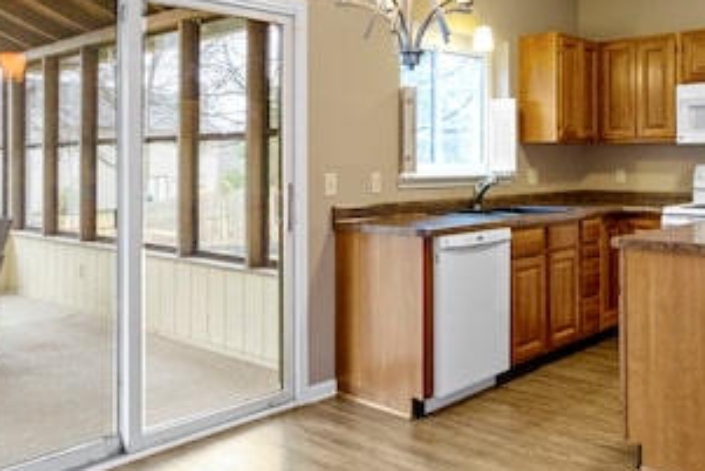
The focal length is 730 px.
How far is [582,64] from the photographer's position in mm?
5308

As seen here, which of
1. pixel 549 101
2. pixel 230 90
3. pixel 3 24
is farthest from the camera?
pixel 549 101

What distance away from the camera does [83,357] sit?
10.7ft

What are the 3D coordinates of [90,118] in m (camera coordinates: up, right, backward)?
(0.50, -1.10, -3.13)

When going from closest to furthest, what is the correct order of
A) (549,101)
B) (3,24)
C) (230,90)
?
(3,24) → (230,90) → (549,101)

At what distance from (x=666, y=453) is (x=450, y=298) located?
1.21 meters

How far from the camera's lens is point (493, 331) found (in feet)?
13.2

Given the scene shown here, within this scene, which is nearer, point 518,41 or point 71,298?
point 71,298

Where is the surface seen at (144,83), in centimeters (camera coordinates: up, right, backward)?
(67, -91, -321)

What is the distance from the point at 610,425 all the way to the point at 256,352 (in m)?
1.77

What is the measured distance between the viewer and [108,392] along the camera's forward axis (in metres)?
3.29

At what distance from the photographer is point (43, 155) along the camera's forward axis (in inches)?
120

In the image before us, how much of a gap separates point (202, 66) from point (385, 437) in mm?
1917

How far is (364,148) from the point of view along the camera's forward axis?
13.3 feet

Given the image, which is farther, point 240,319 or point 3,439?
point 240,319

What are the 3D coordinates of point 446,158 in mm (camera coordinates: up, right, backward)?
(531, 637, -4882)

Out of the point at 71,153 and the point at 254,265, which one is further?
the point at 254,265

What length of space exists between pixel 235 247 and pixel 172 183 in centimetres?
49

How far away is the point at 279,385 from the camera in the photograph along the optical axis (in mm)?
3891

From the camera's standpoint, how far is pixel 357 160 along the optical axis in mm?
4031

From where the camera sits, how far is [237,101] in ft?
11.9

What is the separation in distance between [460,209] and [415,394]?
1474mm

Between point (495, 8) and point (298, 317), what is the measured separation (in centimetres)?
265
